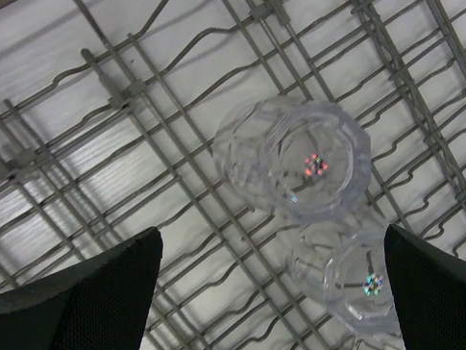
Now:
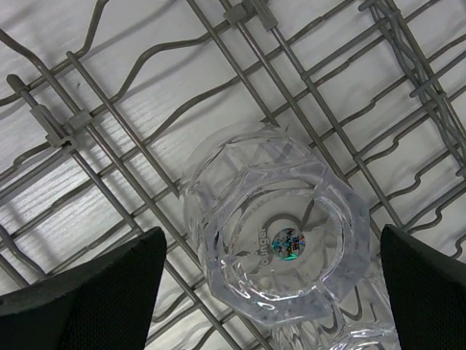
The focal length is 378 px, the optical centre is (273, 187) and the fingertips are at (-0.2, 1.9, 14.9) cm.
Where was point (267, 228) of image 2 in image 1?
[302, 156]
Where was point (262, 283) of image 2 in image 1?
[298, 195]
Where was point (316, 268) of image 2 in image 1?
[334, 186]
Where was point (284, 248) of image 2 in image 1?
[313, 171]
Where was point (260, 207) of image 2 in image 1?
[298, 139]
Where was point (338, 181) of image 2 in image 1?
[351, 122]
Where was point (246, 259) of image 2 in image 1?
[287, 177]
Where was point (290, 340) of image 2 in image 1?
[312, 246]
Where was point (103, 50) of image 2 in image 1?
[155, 34]
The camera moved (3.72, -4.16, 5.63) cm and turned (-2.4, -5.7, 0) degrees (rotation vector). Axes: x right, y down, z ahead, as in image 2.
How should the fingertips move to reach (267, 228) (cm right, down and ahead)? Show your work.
Match in image 1: (302, 156)
Lens distortion: small
With the camera's turn undone = (302, 156) rotated by (2.4, 5.7, 0) degrees = (340, 139)
Disparity in y = 139 − 228 = -89 px
Pixels from centre = 139 − 187 = -48 px
Depth = (focal length × move down − pixels from centre × move ahead) / disparity = (378 × (-4.16) − (-48) × 5.63) / (-89) = (-1572.48 − (-270.24)) / (-89) = -1302.24 / (-89) = 14.6 cm
Right of the camera = (x − centre x) × depth / focal length = (267 − 273) × 14.6 / 378 = -0.2 cm
Down from the camera = (y − centre y) × depth / focal length = (228 − 187) × 14.6 / 378 = 1.6 cm
From the fingertips = (right, down, depth) − fingertips = (-0.2, 1.6, 14.6) − (-0.2, 1.9, 14.9) = (0.0, -0.3, -0.3) cm
If I closed now, would that point be between the fingertips? yes
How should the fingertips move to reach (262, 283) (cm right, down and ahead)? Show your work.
Match in image 1: (298, 195)
Lens distortion: small
With the camera's turn undone = (298, 195) rotated by (2.4, 5.7, 0) degrees = (336, 179)
Disparity in y = 179 − 283 = -104 px
Pixels from centre = 179 − 187 = -8 px
Depth = (focal length × move down − pixels from centre × move ahead) / disparity = (378 × (-4.16) − (-8) × 5.63) / (-104) = (-1572.48 − (-45.04)) / (-104) = -1527.44 / (-104) = 14.7 cm
Right of the camera = (x − centre x) × depth / focal length = (262 − 273) × 14.7 / 378 = -0.4 cm
Down from the camera = (y − centre y) × depth / focal length = (283 − 187) × 14.7 / 378 = 3.7 cm
From the fingertips = (right, down, depth) − fingertips = (-0.4, 3.7, 14.7) − (-0.2, 1.9, 14.9) = (-0.2, 1.8, -0.2) cm
If I closed now, would that point be between the fingertips? yes
